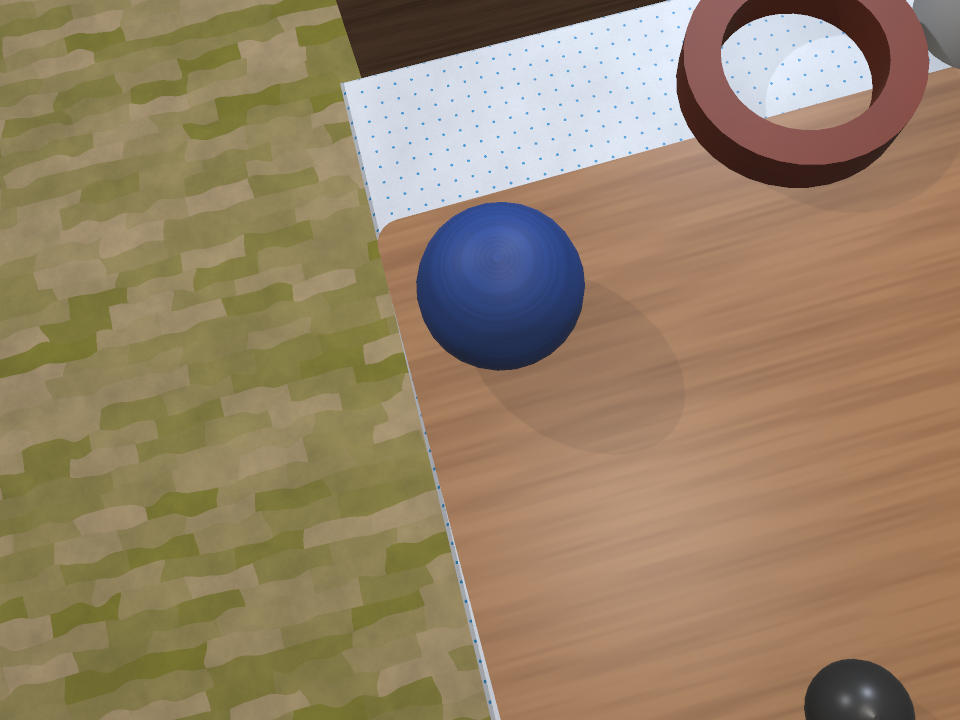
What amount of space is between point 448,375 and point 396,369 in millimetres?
915

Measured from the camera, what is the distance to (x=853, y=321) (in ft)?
1.390

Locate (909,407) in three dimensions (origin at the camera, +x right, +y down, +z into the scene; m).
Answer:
(0.187, 0.021, 0.413)

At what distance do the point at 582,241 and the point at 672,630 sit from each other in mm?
177

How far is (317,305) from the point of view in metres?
1.368

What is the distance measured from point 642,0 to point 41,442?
99.6 cm

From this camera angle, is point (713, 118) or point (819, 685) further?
point (713, 118)

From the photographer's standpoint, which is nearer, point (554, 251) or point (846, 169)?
point (554, 251)

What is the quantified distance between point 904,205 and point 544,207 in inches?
6.52

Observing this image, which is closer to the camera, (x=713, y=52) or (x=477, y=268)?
(x=477, y=268)

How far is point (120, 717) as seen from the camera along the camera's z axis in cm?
124.0

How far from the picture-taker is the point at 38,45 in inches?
59.27

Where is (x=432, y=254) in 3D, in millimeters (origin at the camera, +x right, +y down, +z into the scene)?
(-19, -43, 381)

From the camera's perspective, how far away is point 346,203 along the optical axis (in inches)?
55.36

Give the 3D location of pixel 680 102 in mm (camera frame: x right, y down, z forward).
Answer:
(96, -123, 452)

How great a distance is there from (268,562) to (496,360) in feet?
3.224

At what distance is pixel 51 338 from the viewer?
1.379 metres

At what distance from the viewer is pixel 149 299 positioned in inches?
54.55

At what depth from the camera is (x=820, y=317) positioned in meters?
0.425

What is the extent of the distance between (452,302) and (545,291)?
0.037 meters

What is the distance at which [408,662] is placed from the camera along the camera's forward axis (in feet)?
4.058
